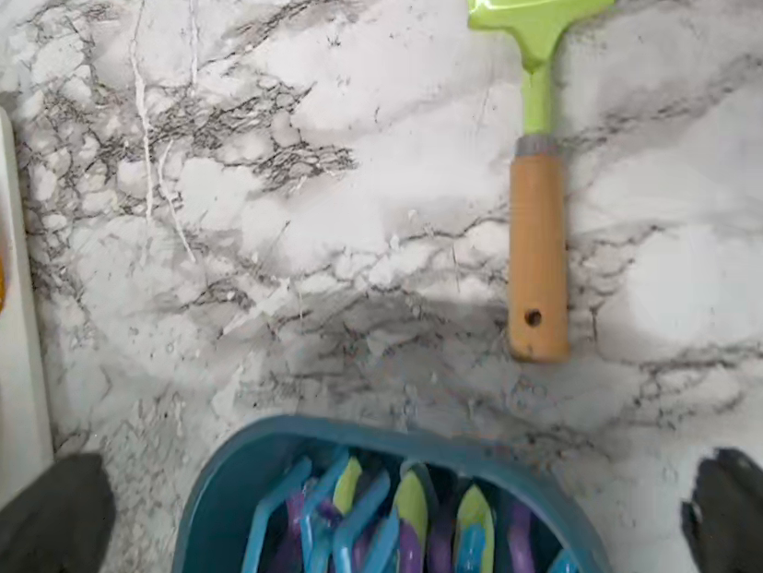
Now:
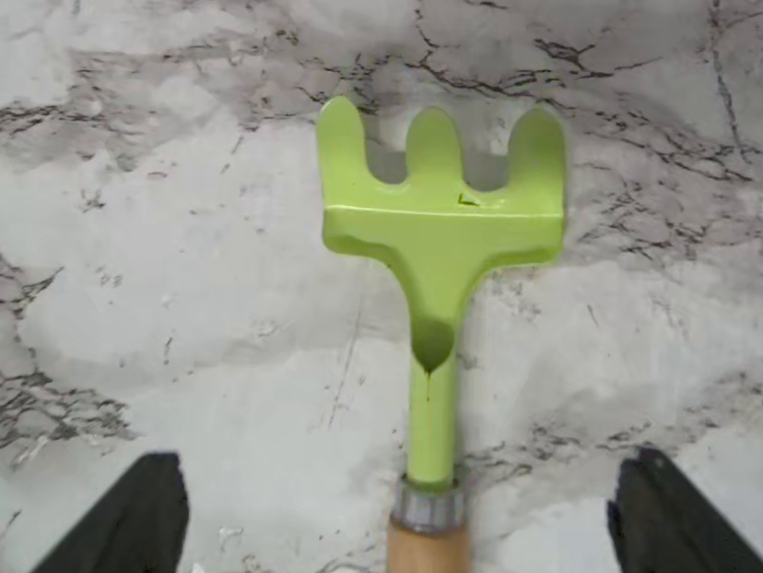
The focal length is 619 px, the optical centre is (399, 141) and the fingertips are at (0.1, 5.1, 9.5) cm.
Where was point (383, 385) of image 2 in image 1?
[508, 108]
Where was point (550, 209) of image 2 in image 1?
out of view
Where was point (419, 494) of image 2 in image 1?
[528, 138]
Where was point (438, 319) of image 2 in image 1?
[539, 58]
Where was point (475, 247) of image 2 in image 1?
[562, 15]
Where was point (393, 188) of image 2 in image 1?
out of view
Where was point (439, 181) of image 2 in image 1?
out of view
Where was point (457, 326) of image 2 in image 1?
[552, 60]
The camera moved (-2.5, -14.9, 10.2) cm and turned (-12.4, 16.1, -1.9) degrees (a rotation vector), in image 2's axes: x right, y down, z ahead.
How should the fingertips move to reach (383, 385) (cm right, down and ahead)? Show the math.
Same point in image 1: (508, 108)
Lens distortion: small
With the camera's turn undone = (508, 108) rotated by (12.4, -16.1, 1.9) degrees = (336, -29)
Disparity in y = -29 - 385 = -414 px
Pixels from centre = -29 - 141 = -170 px
Depth = (focal length * move down - pixels from centre * move ahead) / disparity = (619 * (-14.9) - (-170) * 10.2) / (-414) = (-9223.1 - (-1734)) / (-414) = -7489.1 / (-414) = 18.1 cm
Right of the camera ~ -0.5 cm
Down from the camera ~ 6.6 cm
Offset = (right, down, depth) - fingertips = (-0.5, 6.6, 18.1) - (0.1, 5.1, 9.5) = (-0.6, 1.5, 8.6) cm
Between the fingers? no
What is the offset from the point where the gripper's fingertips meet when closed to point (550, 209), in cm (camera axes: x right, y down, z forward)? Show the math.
Same point in image 1: out of view, so can't triangulate
Estimated depth ~ 17.3 cm
Right of the camera = (x - centre x) * depth / focal length = (550 - 399) * 17.3 / 619 = 4.2 cm
Down from the camera = (y - centre y) * depth / focal length = (209 - 141) * 17.3 / 619 = 1.9 cm
Offset = (right, down, depth) - fingertips = (4.2, 1.9, 17.3) - (0.1, 5.1, 9.5) = (4.1, -3.2, 7.8) cm
Between the fingers? no
